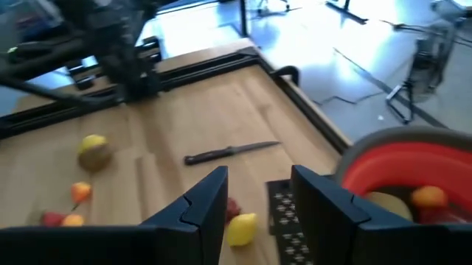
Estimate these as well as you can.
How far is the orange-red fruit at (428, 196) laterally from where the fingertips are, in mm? 191 millimetres to the right.
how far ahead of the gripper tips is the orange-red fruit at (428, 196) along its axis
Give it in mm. 118 millimetres.
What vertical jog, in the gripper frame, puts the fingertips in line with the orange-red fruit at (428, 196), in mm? 97 millimetres down.
